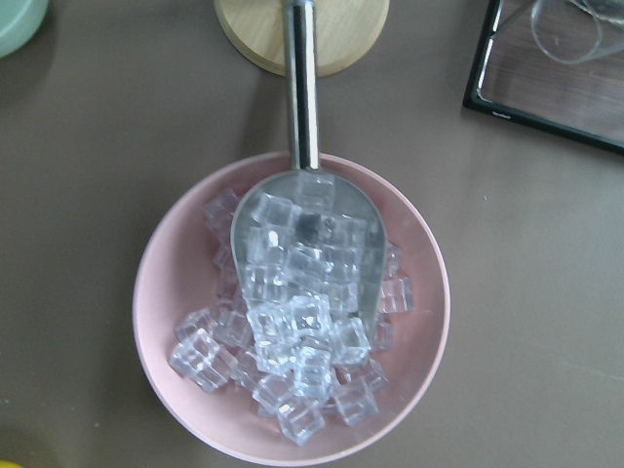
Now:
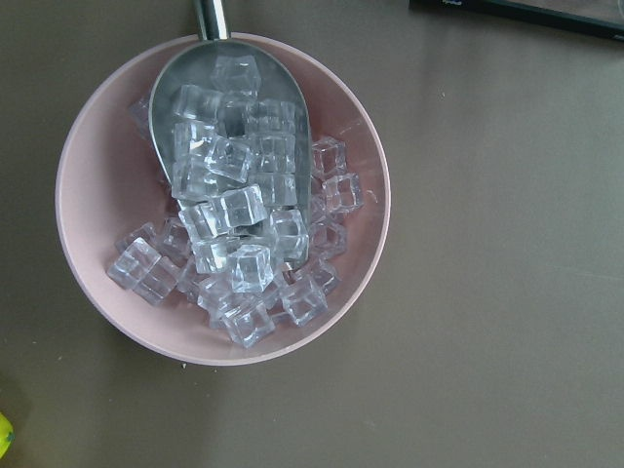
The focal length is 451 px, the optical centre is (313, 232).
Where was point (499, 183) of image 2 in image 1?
[529, 285]
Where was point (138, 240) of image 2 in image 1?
[200, 331]
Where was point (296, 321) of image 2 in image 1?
[345, 420]
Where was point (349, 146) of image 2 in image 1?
[404, 251]
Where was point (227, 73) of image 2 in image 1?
[309, 190]
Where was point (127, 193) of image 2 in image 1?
[186, 277]
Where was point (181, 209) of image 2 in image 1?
[249, 309]
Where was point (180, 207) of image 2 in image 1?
[248, 306]
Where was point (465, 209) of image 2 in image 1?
[496, 307]
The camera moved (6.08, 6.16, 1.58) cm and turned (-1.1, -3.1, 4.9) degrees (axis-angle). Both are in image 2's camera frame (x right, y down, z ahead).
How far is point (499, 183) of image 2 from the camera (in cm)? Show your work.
Match in image 1: (529, 285)
Lens distortion: small
Without the rotation = (529, 285) rotated by (1.1, 3.1, -4.9) degrees = (563, 257)
Shift in y = 257 - 183 = 74 px
Pixels from centre = 257 - 232 = 25 px
Depth = (focal length * move down - pixels from centre * move ahead) / shift = (451 * 6.16 - 25 * 1.58) / 74 = (2778.16 - 39.5) / 74 = 2738.66 / 74 = 37.0 cm
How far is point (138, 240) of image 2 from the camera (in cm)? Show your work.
Match in image 1: (200, 331)
Lens distortion: small
Without the rotation = (200, 331) rotated by (1.1, 3.1, -4.9) degrees = (234, 329)
Shift in x = 234 - 138 = 96 px
Pixels from centre = 234 - 313 = -79 px
Depth = (focal length * move right - pixels from centre * move ahead) / shift = (451 * 6.08 - (-79) * 1.58) / 96 = (2742.08 - (-124.82)) / 96 = 2866.9 / 96 = 29.9 cm
